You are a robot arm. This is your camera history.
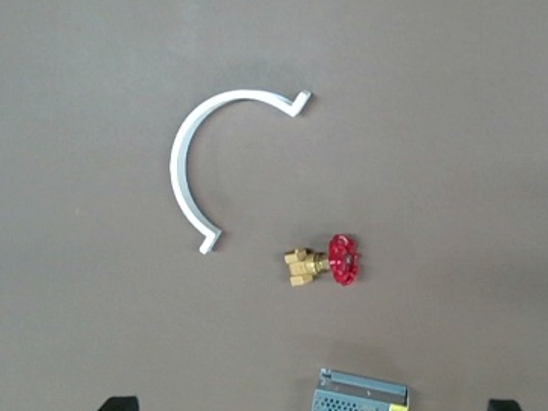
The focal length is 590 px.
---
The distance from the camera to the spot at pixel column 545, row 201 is 0.566 m.
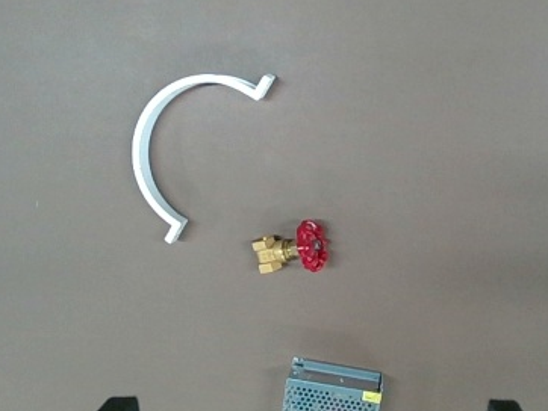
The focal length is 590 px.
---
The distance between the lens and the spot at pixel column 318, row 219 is 0.610 m.
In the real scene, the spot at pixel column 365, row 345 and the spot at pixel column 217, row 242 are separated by 0.193 m, point to point.
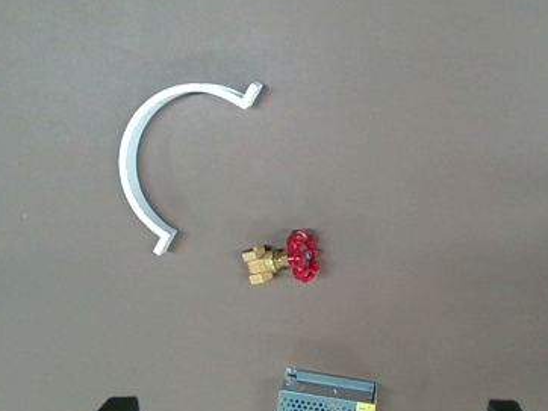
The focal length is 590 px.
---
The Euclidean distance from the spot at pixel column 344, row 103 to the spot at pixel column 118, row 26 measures 0.237 m.
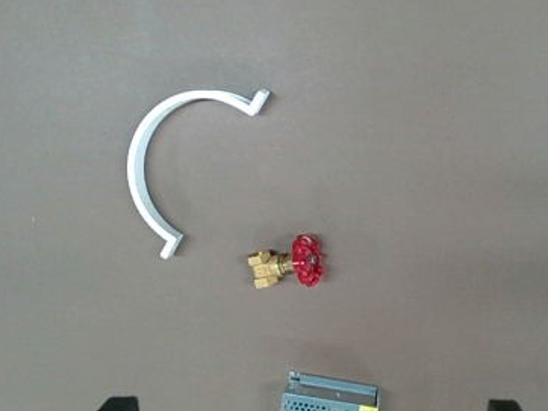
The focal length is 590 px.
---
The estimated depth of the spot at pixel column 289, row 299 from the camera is 0.626 m.
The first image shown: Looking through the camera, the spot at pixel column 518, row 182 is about 0.570 m away.
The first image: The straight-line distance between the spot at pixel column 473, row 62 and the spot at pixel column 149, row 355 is 0.477 m.
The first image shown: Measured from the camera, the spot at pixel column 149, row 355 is 0.687 m away.
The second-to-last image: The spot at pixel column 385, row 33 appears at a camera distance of 0.558 m.
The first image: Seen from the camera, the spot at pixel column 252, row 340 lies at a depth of 0.658 m.
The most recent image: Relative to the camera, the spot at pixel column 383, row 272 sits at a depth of 0.603 m.
